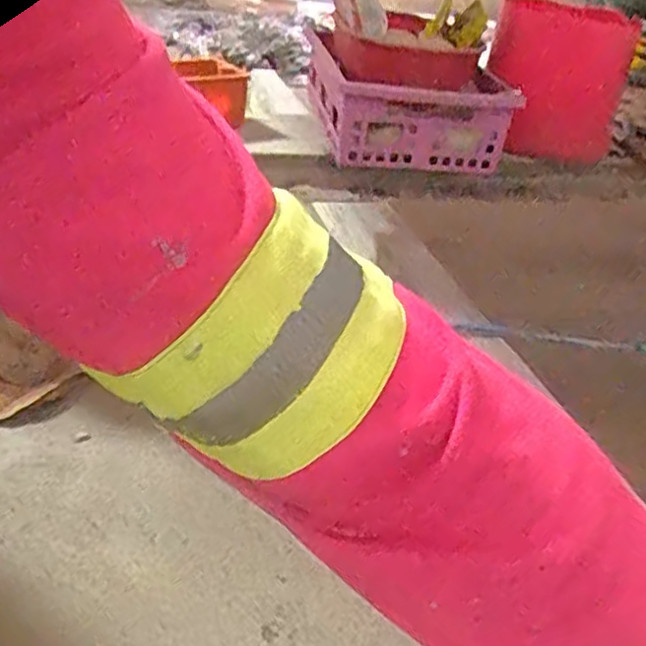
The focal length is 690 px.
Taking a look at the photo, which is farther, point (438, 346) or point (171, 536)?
point (171, 536)

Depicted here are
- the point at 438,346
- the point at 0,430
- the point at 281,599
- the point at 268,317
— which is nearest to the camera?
the point at 268,317

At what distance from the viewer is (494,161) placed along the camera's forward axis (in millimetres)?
598

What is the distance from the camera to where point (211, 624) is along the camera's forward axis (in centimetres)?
42.9

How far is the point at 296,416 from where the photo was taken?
18.6cm

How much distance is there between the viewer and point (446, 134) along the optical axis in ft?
1.893

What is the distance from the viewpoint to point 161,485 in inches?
20.29

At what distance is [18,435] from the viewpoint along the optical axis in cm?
54.7

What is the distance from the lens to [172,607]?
1.429ft

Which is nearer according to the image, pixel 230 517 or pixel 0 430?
pixel 230 517

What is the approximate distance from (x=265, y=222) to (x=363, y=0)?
0.438m

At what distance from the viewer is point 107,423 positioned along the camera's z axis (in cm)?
56.6

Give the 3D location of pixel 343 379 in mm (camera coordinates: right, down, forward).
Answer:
(5, 15, 183)

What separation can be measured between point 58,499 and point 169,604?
0.401 feet

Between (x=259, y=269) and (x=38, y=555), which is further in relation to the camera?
(x=38, y=555)

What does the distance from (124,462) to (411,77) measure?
393mm

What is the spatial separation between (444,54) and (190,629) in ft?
1.560

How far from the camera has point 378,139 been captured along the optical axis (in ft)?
1.904

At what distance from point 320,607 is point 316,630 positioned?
1.7cm

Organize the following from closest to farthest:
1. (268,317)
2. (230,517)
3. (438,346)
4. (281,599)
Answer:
1. (268,317)
2. (438,346)
3. (281,599)
4. (230,517)

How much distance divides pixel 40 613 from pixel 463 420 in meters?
0.347

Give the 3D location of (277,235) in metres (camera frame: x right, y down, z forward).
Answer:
(-0.012, -0.023, 0.179)

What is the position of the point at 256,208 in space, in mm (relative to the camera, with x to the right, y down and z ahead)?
(-17, -30, 178)
